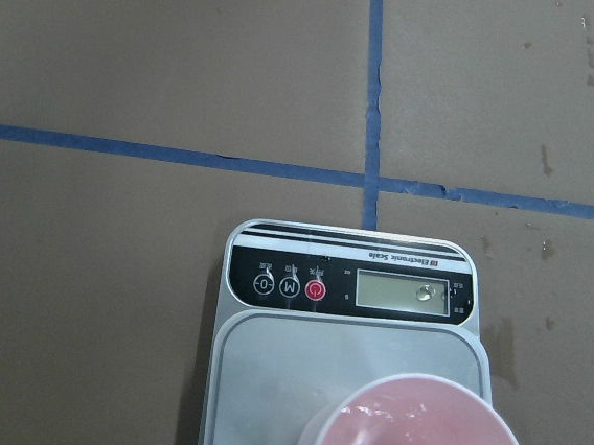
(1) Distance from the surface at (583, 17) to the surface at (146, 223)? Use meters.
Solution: approx. 0.372 m
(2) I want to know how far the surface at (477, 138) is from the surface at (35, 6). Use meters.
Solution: approx. 0.324 m
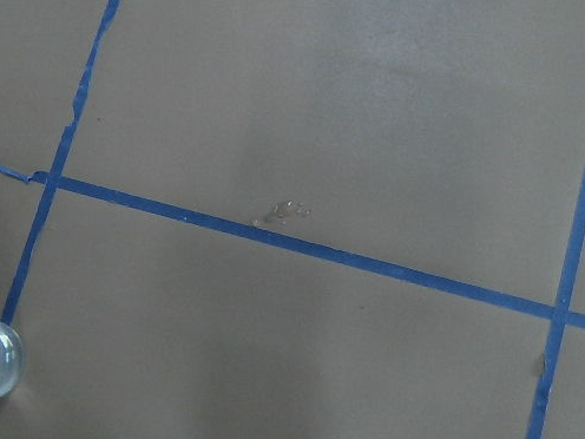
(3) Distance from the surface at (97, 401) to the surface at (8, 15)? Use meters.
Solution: approx. 0.326 m
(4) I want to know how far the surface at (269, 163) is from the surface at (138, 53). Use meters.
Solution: approx. 0.143 m
